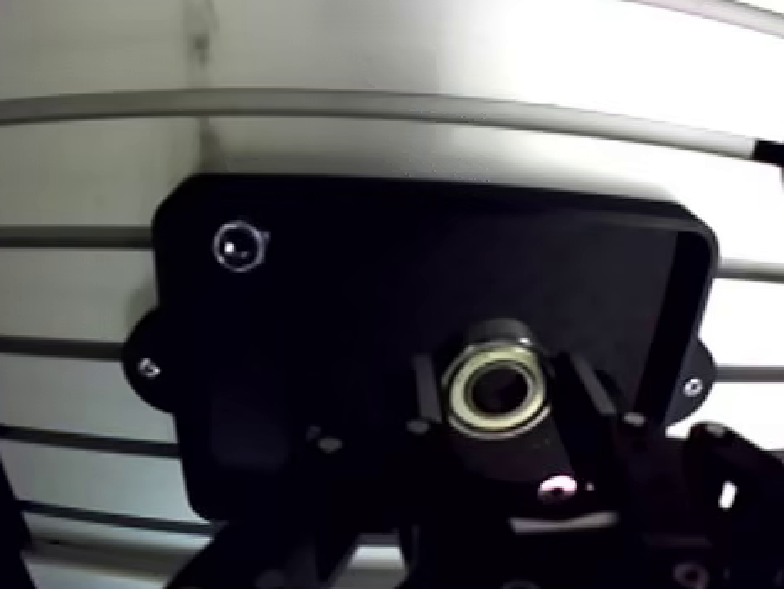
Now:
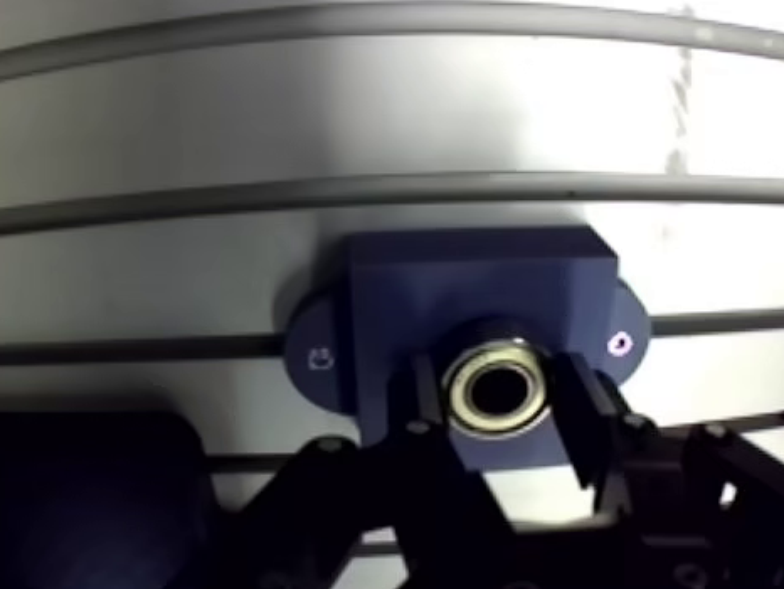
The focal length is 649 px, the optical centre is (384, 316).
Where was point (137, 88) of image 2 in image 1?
out of view
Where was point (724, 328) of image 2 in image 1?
out of view
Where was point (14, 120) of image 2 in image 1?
out of view
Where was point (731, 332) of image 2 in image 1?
out of view
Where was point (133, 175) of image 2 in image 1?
out of view
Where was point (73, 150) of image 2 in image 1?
out of view
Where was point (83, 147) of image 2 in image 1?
out of view
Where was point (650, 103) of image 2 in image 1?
out of view
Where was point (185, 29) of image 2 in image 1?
out of view
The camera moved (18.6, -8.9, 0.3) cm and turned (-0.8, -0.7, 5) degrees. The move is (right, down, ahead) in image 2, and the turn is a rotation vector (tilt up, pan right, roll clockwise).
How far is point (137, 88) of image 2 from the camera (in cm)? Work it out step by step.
Match in image 1: out of view, so can't triangulate
Depth ≈ 16.6 cm
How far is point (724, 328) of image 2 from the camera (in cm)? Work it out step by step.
Match in image 1: out of view, so can't triangulate
Depth ≈ 21.5 cm
